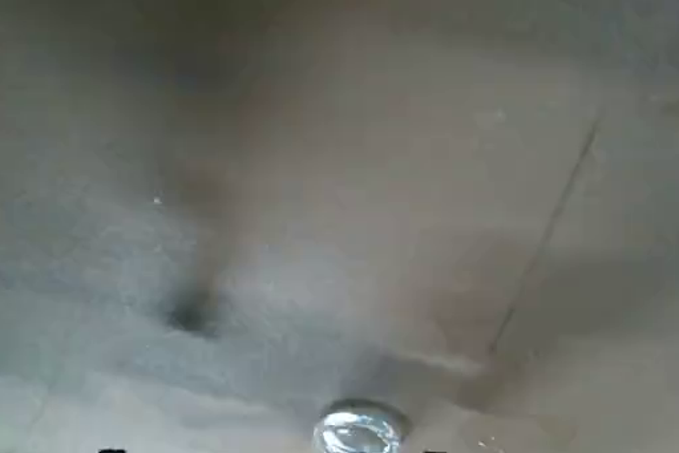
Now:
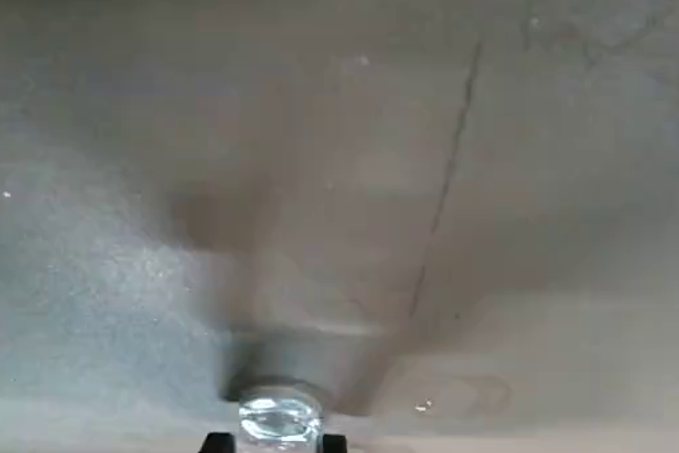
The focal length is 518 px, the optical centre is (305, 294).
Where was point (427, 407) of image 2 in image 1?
[489, 442]
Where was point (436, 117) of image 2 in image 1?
[551, 170]
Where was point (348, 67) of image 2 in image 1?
[483, 122]
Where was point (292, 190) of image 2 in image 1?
[410, 223]
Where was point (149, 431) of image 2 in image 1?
[214, 441]
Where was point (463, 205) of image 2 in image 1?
[561, 250]
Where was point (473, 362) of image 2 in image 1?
[544, 401]
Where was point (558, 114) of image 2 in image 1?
[661, 177]
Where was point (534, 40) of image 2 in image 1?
[649, 113]
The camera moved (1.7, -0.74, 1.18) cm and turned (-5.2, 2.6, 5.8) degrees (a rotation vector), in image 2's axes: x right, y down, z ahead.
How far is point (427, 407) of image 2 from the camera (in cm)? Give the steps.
Same point in image 1: (489, 442)
Lens distortion: small
With the camera's turn undone = (489, 442) rotated by (5.2, -2.6, -5.8) degrees = (471, 373)
Disparity in x = 471 − 427 = 44 px
Pixels from centre = 471 − 305 = 166 px
Depth = (focal length × move right − pixels from centre × move ahead) ÷ disparity = (518 × 1.7 − 166 × 1.18) ÷ 44 = (880.6 − 195.88) ÷ 44 = 684.72 ÷ 44 = 15.6 cm
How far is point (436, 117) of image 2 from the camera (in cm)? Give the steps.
Same point in image 1: (551, 170)
Lens distortion: small
With the camera's turn undone = (551, 170) rotated by (5.2, -2.6, -5.8) degrees = (513, 99)
Disparity in x = 513 − 436 = 77 px
Pixels from centre = 513 − 305 = 208 px
Depth = (focal length × move right − pixels from centre × move ahead) ÷ disparity = (518 × 1.7 − 208 × 1.18) ÷ 77 = (880.6 − 245.44) ÷ 77 = 635.16 ÷ 77 = 8.2 cm
